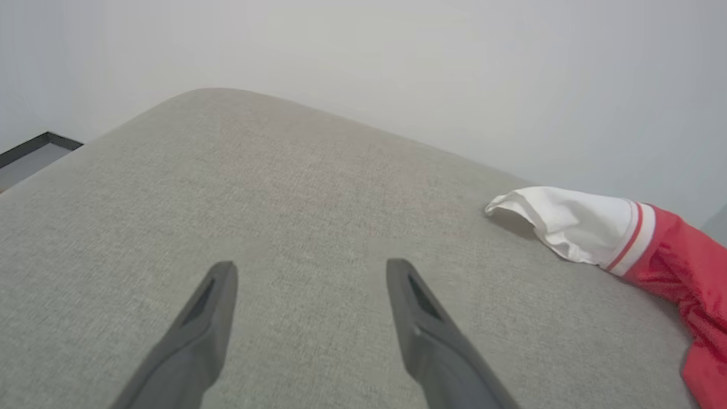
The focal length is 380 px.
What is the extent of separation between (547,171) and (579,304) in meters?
0.455

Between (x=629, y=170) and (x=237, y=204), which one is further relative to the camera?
(x=629, y=170)

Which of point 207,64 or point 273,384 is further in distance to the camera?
point 207,64

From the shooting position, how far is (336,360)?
0.211 meters

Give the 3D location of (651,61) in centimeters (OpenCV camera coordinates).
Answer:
(41.8, -20.9, 60.1)

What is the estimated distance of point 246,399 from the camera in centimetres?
18.2

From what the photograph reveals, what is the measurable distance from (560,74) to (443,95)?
0.569ft

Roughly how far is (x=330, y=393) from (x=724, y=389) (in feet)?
0.877

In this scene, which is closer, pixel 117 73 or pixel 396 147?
pixel 396 147

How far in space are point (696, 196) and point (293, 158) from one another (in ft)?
2.374

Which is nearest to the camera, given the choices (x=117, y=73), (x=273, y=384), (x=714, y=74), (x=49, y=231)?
(x=273, y=384)

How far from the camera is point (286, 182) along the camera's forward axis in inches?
13.01

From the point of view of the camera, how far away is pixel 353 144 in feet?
1.410

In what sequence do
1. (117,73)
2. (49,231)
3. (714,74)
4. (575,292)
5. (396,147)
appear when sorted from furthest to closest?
(117,73)
(714,74)
(396,147)
(575,292)
(49,231)

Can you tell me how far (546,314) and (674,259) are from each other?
12.6cm

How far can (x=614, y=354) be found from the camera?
10.77 inches

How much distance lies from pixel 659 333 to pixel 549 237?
0.108 metres

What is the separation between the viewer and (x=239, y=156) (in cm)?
35.0

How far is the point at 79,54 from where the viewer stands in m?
0.710

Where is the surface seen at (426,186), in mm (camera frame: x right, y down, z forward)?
(61, -17, 386)

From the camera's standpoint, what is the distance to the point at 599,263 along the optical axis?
0.353 meters

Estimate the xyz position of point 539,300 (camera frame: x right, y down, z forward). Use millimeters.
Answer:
(132, 73, 294)

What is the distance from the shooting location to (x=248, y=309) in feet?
0.721
